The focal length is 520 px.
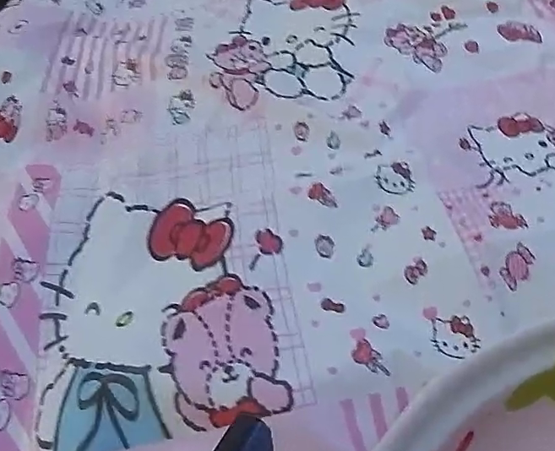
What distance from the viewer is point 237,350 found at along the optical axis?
18.3 centimetres

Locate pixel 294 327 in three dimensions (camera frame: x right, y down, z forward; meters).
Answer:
(0.006, 0.037, 0.187)

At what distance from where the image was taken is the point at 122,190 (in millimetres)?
261

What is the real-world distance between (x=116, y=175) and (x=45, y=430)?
13.5cm

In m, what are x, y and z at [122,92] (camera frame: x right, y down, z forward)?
(-0.100, -0.082, 0.309)

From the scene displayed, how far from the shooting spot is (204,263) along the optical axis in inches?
8.57

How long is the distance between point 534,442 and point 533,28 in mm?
254

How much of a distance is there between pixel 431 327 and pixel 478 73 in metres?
0.16

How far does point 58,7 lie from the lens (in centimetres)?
35.4

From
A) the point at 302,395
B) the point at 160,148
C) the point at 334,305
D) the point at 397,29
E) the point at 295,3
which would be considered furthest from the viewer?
the point at 295,3

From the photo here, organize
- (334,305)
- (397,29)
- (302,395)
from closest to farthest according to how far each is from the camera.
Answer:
(302,395)
(334,305)
(397,29)

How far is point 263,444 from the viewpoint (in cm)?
11.2

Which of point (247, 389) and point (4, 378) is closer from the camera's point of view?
point (247, 389)

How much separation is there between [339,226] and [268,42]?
0.17 metres

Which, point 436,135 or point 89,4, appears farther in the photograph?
point 89,4

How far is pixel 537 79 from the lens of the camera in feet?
0.84

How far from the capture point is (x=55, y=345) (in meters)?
0.21

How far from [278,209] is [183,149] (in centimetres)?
7.3

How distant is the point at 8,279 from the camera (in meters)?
0.23

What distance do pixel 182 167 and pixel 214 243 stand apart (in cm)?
5.8

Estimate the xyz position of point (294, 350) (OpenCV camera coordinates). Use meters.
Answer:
(0.005, 0.044, 0.181)

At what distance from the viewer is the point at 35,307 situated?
0.22m
